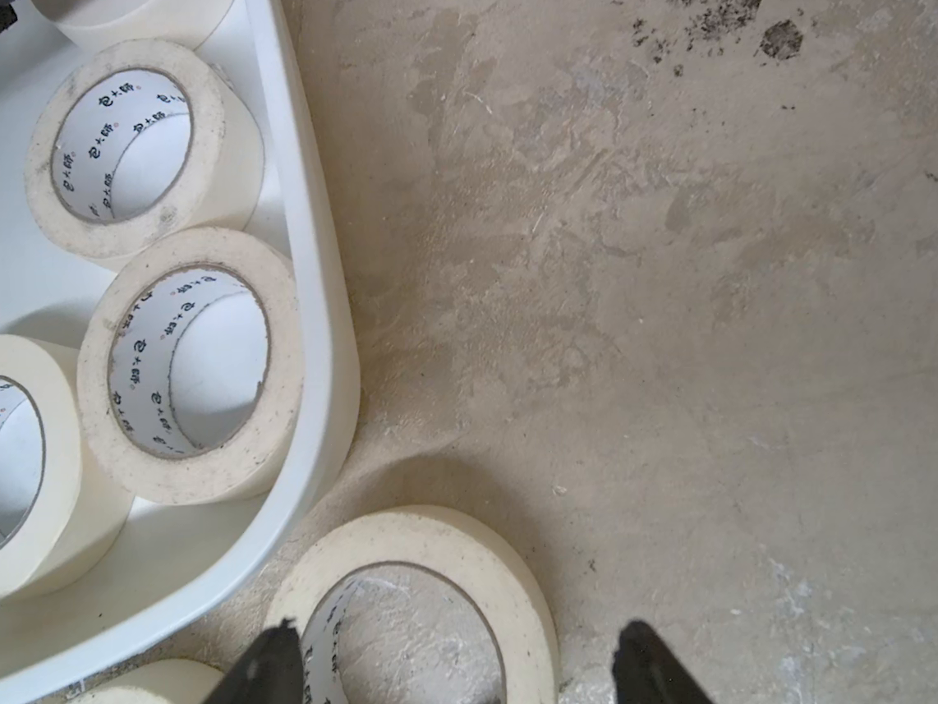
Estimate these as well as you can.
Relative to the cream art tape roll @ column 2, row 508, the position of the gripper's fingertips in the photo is lower.
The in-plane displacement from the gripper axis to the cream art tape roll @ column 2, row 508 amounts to 24 centimeters to the left and 12 centimeters down.
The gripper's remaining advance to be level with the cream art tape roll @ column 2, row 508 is 16 centimeters.
